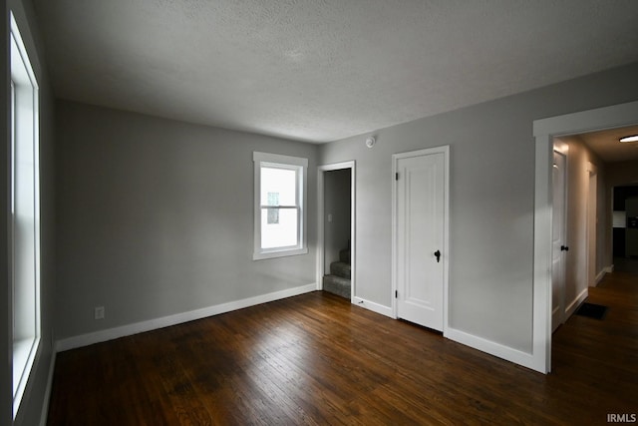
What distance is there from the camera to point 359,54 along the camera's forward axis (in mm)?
2029

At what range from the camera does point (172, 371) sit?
101 inches

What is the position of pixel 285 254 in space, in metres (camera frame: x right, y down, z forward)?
(-0.53, 0.66, 4.57)

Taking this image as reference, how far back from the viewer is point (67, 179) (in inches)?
114

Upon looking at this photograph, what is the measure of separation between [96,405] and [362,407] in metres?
1.94

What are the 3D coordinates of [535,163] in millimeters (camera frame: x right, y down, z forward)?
(1935, -445, 2590)

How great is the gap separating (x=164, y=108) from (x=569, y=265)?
17.4ft

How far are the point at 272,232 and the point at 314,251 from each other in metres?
0.84

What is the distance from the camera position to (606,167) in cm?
605

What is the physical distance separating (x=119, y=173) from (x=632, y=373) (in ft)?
17.3

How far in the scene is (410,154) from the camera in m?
3.56

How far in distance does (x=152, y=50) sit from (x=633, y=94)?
3.48 meters

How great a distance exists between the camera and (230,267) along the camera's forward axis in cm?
401

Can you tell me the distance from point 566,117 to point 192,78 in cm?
313

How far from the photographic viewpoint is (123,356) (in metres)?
2.80

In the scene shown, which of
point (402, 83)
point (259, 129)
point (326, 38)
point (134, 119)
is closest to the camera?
point (326, 38)

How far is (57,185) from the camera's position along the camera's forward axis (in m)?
2.84

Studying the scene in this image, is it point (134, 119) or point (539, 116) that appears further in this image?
point (134, 119)

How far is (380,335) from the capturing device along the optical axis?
328 centimetres

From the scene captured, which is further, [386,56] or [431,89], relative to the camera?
[431,89]

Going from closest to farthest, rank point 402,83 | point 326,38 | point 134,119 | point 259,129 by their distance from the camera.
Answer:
point 326,38 < point 402,83 < point 134,119 < point 259,129

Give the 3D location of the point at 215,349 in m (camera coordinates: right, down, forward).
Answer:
(-1.05, 1.39, 2.96)

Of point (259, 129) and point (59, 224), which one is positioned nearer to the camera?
point (59, 224)
